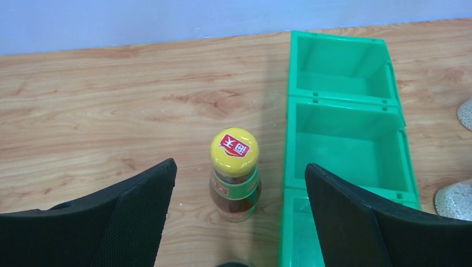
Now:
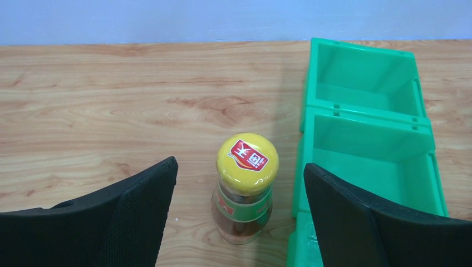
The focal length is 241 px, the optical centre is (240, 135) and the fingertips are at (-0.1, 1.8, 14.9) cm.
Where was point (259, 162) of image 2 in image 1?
[243, 150]
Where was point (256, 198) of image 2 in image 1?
[244, 178]
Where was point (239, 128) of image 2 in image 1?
[230, 119]
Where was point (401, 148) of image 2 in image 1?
[375, 127]
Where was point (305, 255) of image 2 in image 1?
[292, 224]
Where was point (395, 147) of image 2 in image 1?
[370, 127]
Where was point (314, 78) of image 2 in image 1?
[294, 69]
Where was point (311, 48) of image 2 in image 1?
[291, 41]
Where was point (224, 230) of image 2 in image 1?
[222, 209]
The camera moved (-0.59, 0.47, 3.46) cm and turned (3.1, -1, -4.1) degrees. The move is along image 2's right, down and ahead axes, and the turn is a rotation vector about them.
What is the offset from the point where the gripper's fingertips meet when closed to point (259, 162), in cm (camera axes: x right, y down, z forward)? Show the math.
Match in image 1: (243, 150)
Lens distortion: small
Corrected for the turn = (243, 150) rotated by (-3.1, 1, 4.1) degrees = (246, 163)
Disparity in x = 246 - 259 = -13 px
Pixels from centre = 246 - 240 = 6 px
Depth = (focal length * move right - pixels from centre * move ahead) / disparity = (241 * (-0.59) - 6 * 3.46) / (-13) = (-142.19 - 20.76) / (-13) = -162.95 / (-13) = 12.5 cm
Right of the camera = (x - centre x) * depth / focal length = (259 - 240) * 12.5 / 241 = 1.0 cm
Down from the camera = (y - centre y) * depth / focal length = (162 - 135) * 12.5 / 241 = 1.4 cm
From the fingertips = (right, down, depth) - fingertips = (1.0, 1.4, 12.5) - (-0.1, 1.8, 14.9) = (1.1, -0.4, -2.4) cm
If I closed now, would that point be between the fingertips? no
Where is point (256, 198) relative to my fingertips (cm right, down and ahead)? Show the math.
Match in image 1: (244, 178)
Lens distortion: small, but there's too little parallax to triangulate reliably
Depth ≈ 13.4 cm
Right of the camera = (x - centre x) * depth / focal length = (256 - 240) * 13.4 / 241 = 0.9 cm
Down from the camera = (y - centre y) * depth / focal length = (198 - 135) * 13.4 / 241 = 3.5 cm
From the fingertips = (right, down, depth) - fingertips = (0.9, 3.5, 13.4) - (-0.1, 1.8, 14.9) = (1.0, 1.7, -1.5) cm
If I closed now, would that point be between the fingertips? yes
